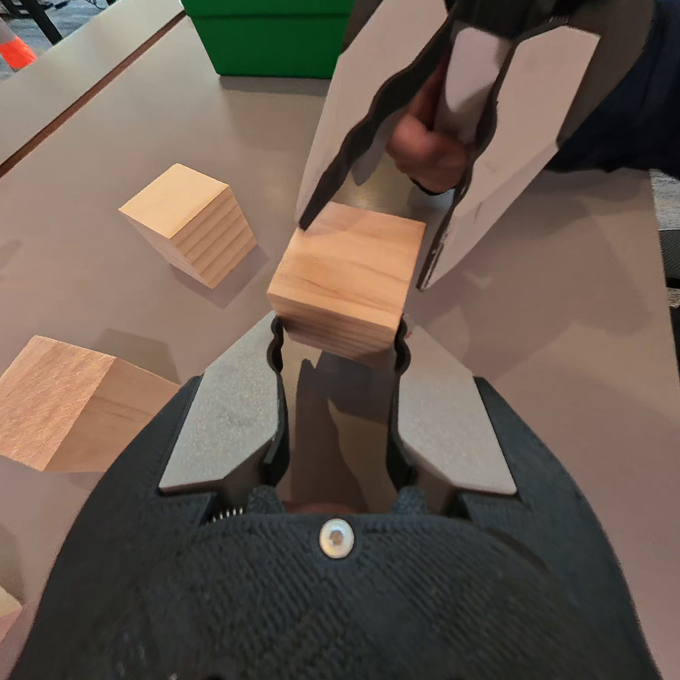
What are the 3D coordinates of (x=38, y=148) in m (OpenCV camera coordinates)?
(-0.330, -0.209, 0.311)

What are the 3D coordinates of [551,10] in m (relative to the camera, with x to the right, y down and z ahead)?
(0.074, -0.115, 0.100)

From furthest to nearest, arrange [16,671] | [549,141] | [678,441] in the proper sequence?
[678,441] → [549,141] → [16,671]

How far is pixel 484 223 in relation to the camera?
10.1 centimetres

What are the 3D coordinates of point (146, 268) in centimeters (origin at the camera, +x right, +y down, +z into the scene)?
(-15.1, -5.5, 22.2)

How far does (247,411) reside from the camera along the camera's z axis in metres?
0.08

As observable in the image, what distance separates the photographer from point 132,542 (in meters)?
0.05

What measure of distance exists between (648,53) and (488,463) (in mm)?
274

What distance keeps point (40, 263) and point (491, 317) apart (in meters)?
0.35

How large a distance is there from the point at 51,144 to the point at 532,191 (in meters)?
0.48

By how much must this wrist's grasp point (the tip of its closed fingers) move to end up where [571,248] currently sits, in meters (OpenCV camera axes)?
(0.157, -0.048, 0.041)

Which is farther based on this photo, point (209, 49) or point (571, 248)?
point (209, 49)

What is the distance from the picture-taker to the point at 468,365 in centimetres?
16.7

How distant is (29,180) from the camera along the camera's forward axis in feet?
0.94

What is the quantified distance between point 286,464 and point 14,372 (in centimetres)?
14.9

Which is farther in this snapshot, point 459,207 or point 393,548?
point 459,207

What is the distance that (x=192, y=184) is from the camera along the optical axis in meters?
0.18

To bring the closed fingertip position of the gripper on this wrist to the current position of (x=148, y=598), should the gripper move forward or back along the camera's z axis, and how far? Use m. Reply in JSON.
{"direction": "back", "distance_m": 0.110}

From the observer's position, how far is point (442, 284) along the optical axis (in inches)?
7.54

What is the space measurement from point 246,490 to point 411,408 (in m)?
0.05

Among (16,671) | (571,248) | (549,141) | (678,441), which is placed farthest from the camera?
(571,248)

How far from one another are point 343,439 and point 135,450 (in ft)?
0.34

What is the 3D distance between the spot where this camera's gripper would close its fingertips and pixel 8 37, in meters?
1.94

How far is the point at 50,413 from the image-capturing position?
123 millimetres

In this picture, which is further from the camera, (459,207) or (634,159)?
(634,159)

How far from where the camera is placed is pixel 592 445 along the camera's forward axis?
143 millimetres

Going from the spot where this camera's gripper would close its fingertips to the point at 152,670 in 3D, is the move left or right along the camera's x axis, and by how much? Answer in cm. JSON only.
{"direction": "left", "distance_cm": 2.4}
